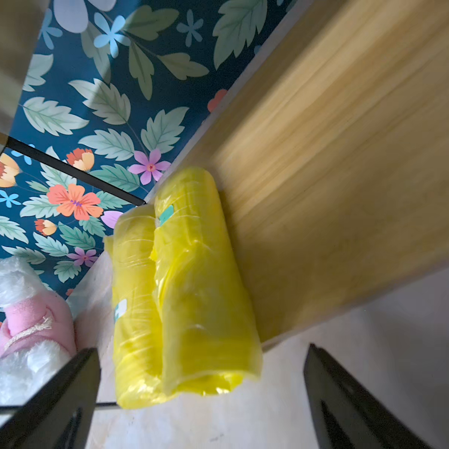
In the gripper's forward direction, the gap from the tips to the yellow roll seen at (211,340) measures 1.4 cm.
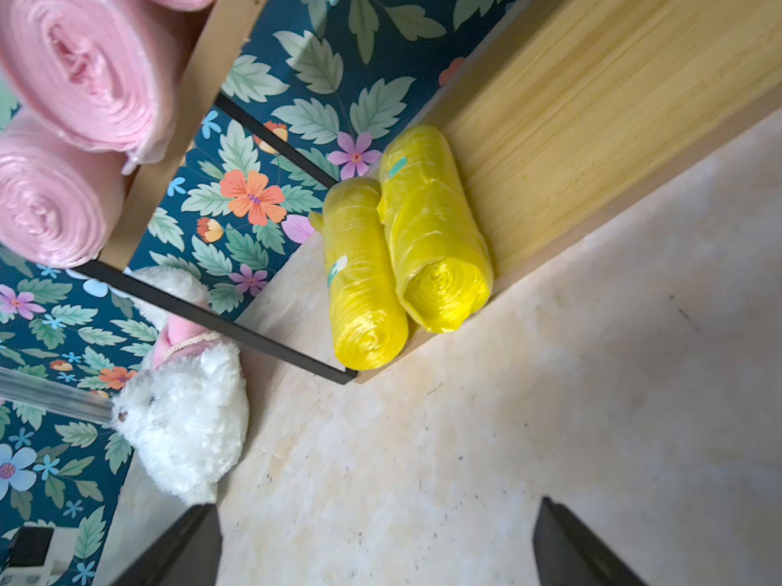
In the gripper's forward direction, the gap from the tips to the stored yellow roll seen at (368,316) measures 13.5 cm.
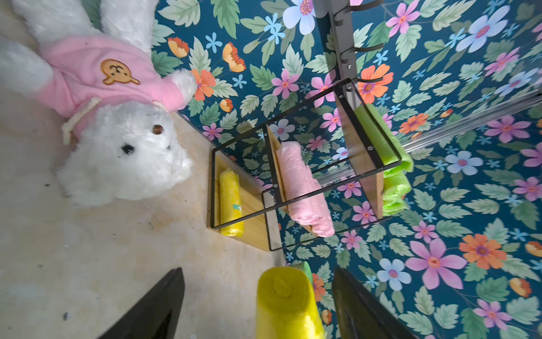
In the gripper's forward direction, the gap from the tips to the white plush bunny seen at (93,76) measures 18.2 cm.
